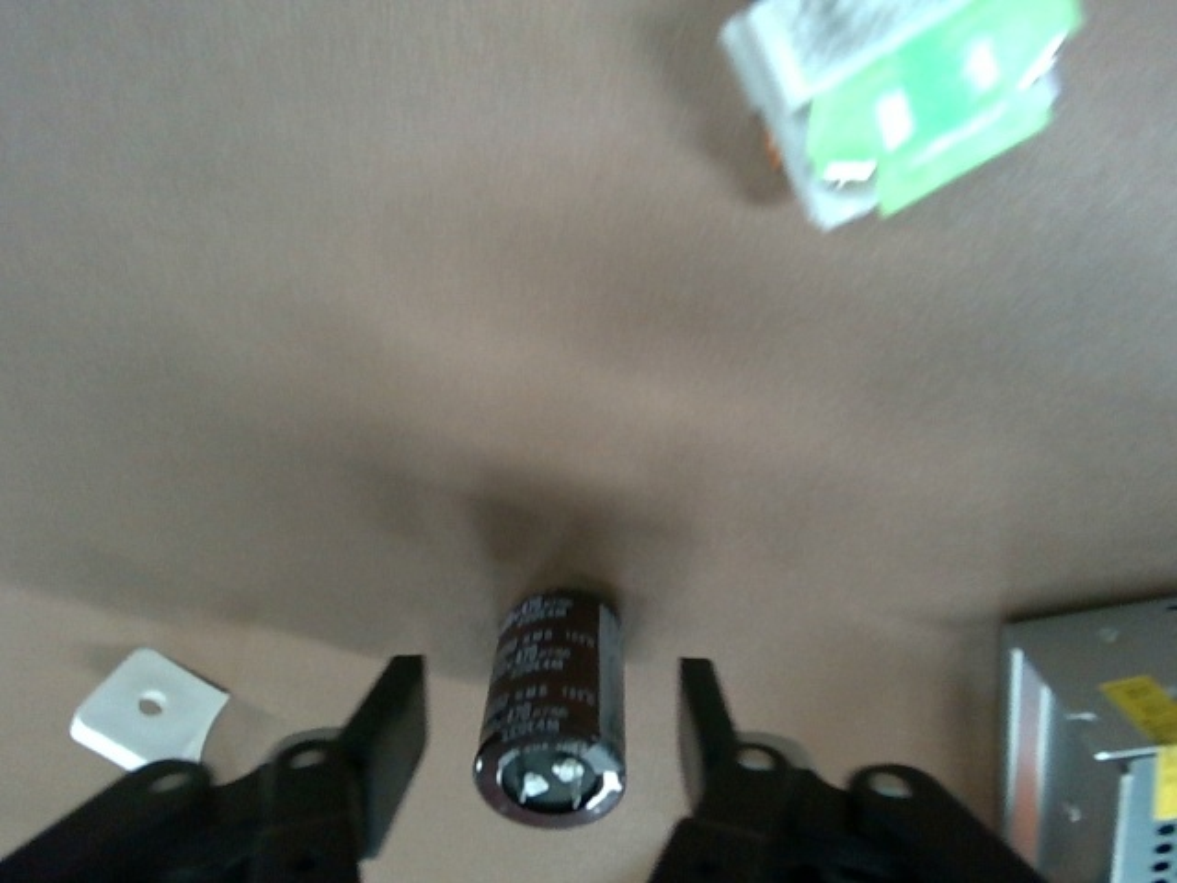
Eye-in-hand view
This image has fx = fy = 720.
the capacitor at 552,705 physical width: 0.028 metres
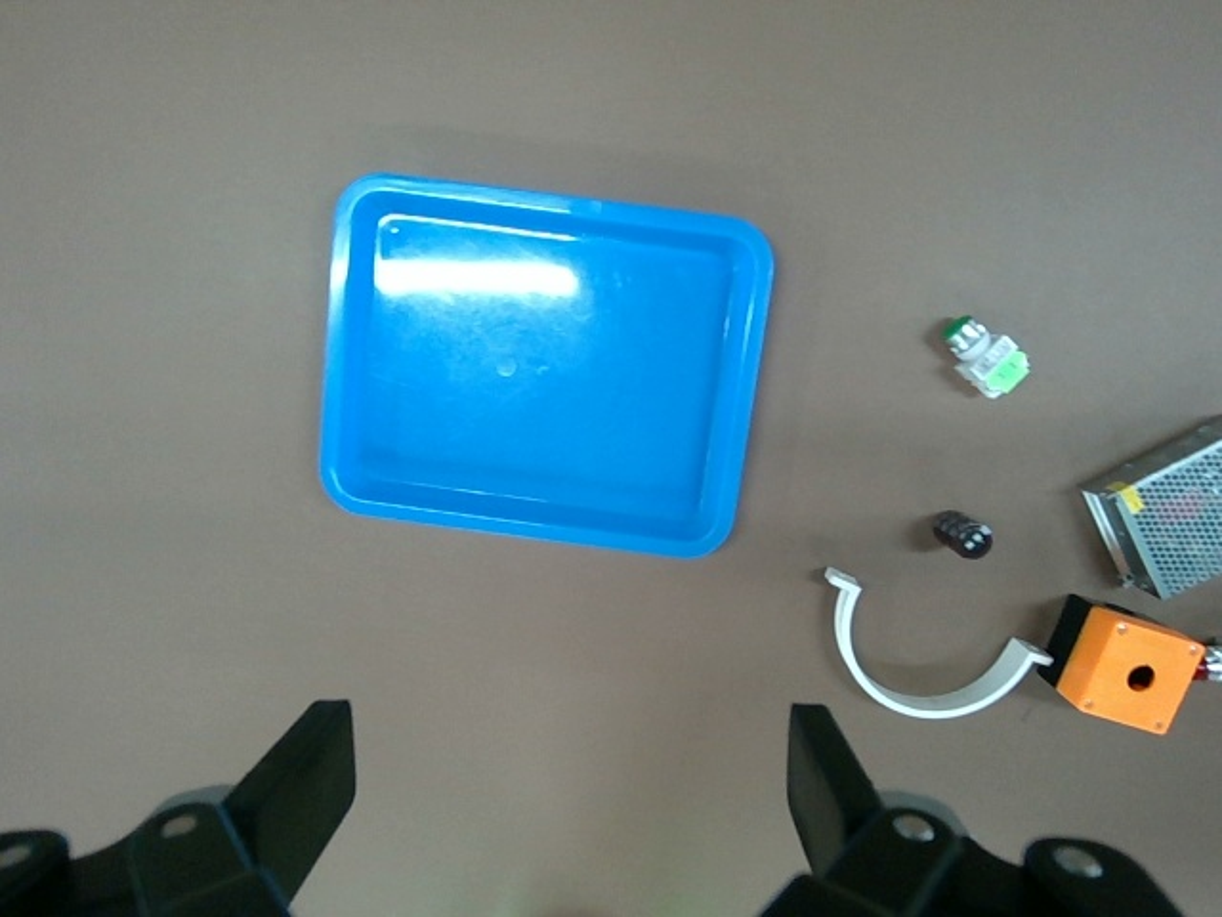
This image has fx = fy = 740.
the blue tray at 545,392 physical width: 0.333 metres
